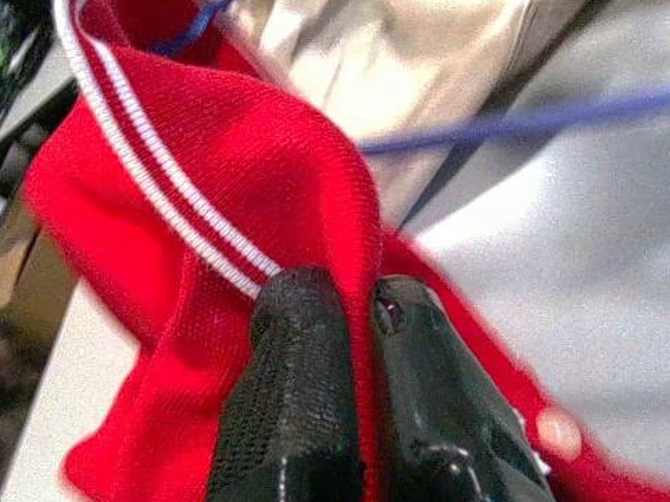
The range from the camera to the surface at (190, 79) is four inches.
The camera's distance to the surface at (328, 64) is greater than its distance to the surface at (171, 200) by eleven inches.
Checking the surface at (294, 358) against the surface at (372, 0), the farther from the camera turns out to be the surface at (372, 0).
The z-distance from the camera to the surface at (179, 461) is four inches.
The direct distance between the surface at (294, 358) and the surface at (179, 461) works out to two inches.
